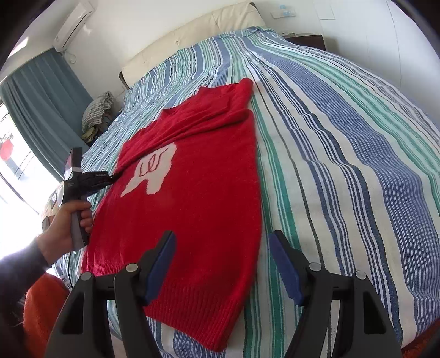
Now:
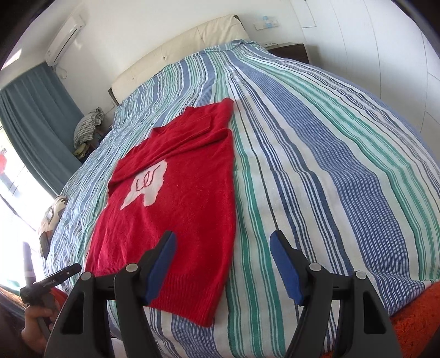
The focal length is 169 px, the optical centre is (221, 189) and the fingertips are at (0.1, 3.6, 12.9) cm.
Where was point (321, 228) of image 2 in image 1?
[364, 236]
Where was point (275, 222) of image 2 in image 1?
[312, 226]
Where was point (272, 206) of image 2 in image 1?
[308, 204]
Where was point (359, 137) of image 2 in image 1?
[397, 132]
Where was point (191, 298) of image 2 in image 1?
[199, 314]
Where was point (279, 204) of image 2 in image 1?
[317, 202]
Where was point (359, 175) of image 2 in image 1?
[404, 175]
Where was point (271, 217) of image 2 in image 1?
[307, 218]
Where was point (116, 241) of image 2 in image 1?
[115, 233]
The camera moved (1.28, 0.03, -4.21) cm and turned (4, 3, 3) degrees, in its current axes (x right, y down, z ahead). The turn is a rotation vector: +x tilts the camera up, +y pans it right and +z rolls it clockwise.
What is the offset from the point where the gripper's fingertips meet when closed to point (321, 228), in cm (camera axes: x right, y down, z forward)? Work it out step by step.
In image 1: (364, 236)
Lens distortion: too large to triangulate
Estimated depth ~ 13.5 cm
Right of the camera ~ 9.4 cm
Down from the camera ~ 3.6 cm
Offset = (right, down, depth) - fingertips = (9.4, 3.6, 13.5) - (0.1, 3.6, 12.9) = (9.3, 0.0, 0.6) cm
Is that point where the fingertips would close? no
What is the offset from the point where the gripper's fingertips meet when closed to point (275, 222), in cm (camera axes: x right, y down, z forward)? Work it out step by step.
In image 1: (312, 226)
Lens distortion: too large to triangulate
Estimated depth ~ 16.0 cm
Right of the camera ~ 5.4 cm
Down from the camera ~ 3.3 cm
Offset = (right, down, depth) - fingertips = (5.4, 3.3, 16.0) - (0.1, 3.6, 12.9) = (5.3, -0.3, 3.1) cm
Is that point where the fingertips would close? no
